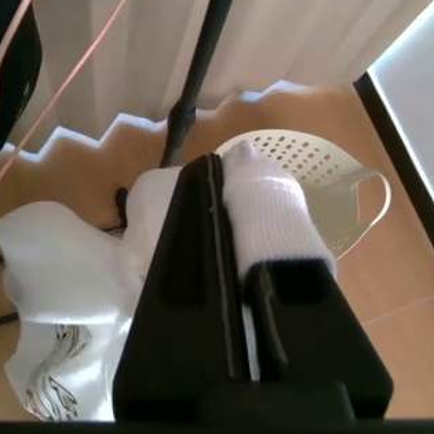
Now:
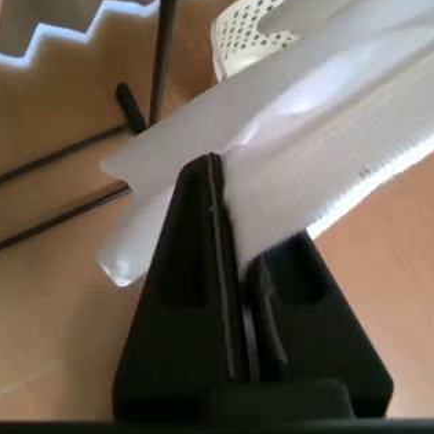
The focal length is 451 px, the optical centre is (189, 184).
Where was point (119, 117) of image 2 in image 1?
[113, 216]
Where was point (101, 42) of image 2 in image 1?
[111, 148]
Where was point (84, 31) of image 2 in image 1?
[98, 138]
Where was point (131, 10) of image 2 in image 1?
[143, 124]
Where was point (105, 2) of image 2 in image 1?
[121, 115]
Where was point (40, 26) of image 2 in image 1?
[59, 129]
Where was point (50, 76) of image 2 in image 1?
[58, 171]
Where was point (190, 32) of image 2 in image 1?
[193, 151]
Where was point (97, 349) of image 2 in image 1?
out of view
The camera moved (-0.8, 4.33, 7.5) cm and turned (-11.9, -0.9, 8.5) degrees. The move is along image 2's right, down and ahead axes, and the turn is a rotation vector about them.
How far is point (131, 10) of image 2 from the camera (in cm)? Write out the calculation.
In image 1: (143, 124)
Lens distortion: small
Corrected for the turn = (143, 124) rotated by (11.9, 0.9, -8.5) degrees = (132, 33)
Shift in y = 33 − 10 = 23 px
Pixels from centre = 33 − 184 = -151 px
Depth = (focal length × move down − pixels from centre × move ahead) / shift = (451 × 4.33 − (-151) × 7.5) / 23 = (1952.83 − (-1132.5)) / 23 = 3085.33 / 23 = 134.1 cm
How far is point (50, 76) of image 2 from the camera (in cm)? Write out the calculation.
In image 1: (58, 171)
Lens distortion: small
Corrected for the turn = (58, 171) rotated by (11.9, 0.9, -8.5) degrees = (55, 96)
Shift in y = 96 − 76 = 20 px
Pixels from centre = 96 − 184 = -88 px
Depth = (focal length × move down − pixels from centre × move ahead) / shift = (451 × 4.33 − (-88) × 7.5) / 20 = (1952.83 − (-660)) / 20 = 2612.83 / 20 = 130.6 cm
